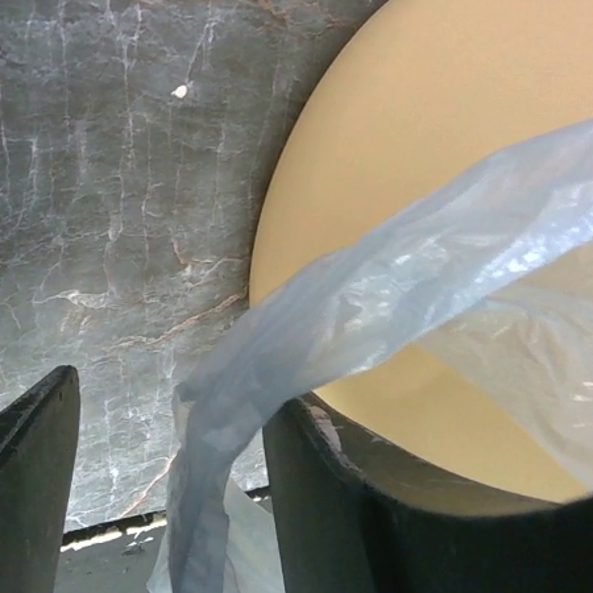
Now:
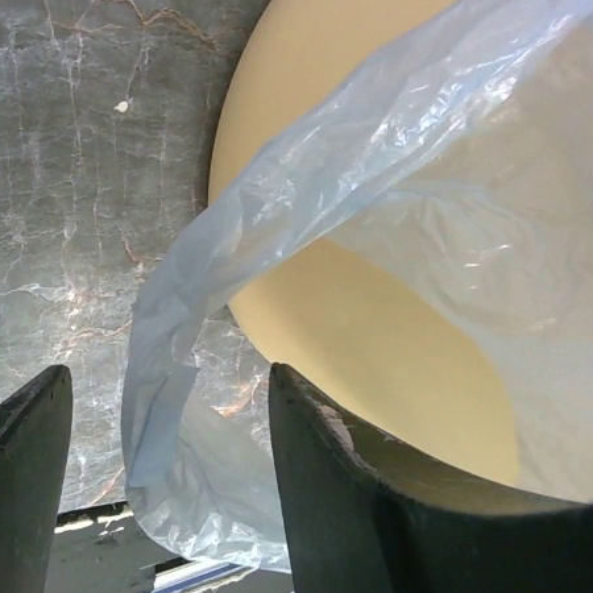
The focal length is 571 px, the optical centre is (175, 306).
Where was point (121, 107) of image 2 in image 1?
[180, 92]
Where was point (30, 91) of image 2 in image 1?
[79, 73]
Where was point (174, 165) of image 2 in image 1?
[232, 158]
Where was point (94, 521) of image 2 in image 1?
[123, 532]
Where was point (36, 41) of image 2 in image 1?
[88, 14]
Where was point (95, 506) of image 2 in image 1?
[125, 518]
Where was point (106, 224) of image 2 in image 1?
[154, 224]
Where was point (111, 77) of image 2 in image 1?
[170, 57]
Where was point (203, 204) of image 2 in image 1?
[259, 201]
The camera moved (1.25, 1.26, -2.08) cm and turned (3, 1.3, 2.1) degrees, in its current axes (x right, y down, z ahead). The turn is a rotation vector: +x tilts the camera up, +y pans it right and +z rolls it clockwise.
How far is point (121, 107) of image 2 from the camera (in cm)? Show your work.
Same point in image 1: (180, 92)
Lens distortion: small
Corrected for the turn = (180, 92) rotated by (-3, -1.3, -2.1) degrees = (160, 126)
Shift in x = 160 - 121 = 39 px
Pixels from centre = 160 - 175 = -15 px
Depth = (focal length · move right - pixels from centre · move ahead) / shift = (571 · 1.25 - (-15) · (-2.08)) / 39 = (713.75 - 31.2) / 39 = 682.55 / 39 = 17.5 cm
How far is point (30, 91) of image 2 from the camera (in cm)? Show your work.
Same point in image 1: (79, 73)
Lens distortion: small
Corrected for the turn = (79, 73) rotated by (-3, -1.3, -2.1) degrees = (60, 110)
Shift in x = 60 - 30 = 30 px
Pixels from centre = 60 - 175 = -115 px
Depth = (focal length · move right - pixels from centre · move ahead) / shift = (571 · 1.25 - (-115) · (-2.08)) / 30 = (713.75 - 239.2) / 30 = 474.55 / 30 = 15.8 cm
